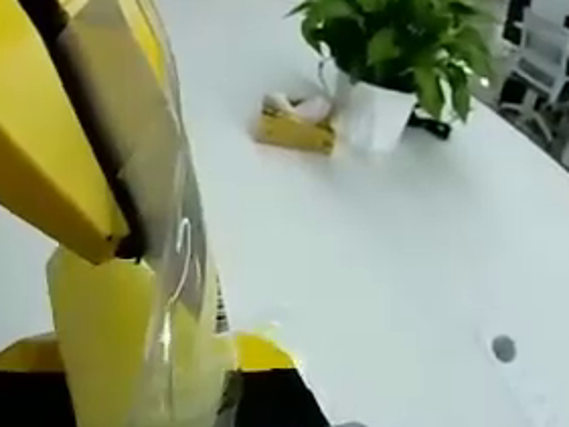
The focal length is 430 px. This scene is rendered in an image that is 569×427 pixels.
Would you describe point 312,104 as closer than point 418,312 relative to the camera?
No

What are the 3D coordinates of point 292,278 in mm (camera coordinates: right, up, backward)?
(12, -76, -506)

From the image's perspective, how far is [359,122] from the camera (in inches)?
28.38

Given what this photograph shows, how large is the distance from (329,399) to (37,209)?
0.398m

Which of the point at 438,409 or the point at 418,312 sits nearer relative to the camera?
the point at 438,409

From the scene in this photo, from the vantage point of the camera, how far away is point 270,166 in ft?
2.205

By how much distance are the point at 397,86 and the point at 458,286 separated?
326 millimetres

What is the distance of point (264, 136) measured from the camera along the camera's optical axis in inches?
28.05

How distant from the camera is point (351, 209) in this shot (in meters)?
0.631

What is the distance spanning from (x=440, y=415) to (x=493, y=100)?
376.3 centimetres

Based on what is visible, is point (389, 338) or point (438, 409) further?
point (389, 338)

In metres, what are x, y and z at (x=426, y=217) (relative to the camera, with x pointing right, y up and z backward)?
(0.226, -0.013, -0.651)

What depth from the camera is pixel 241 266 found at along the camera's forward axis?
1.656 ft

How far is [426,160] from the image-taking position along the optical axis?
2.574 feet

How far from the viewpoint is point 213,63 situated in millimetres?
977

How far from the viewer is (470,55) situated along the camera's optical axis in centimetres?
61.8

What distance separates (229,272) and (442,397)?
0.949 feet

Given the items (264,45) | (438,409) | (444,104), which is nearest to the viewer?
(438,409)

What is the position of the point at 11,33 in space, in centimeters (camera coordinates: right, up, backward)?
(-3.8, 2.5, -4.7)

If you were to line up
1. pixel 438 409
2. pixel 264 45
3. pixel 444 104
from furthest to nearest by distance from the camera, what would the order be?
pixel 264 45
pixel 444 104
pixel 438 409

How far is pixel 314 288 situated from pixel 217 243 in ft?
0.434

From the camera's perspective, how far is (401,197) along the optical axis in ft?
2.223

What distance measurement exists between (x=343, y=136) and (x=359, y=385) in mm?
460
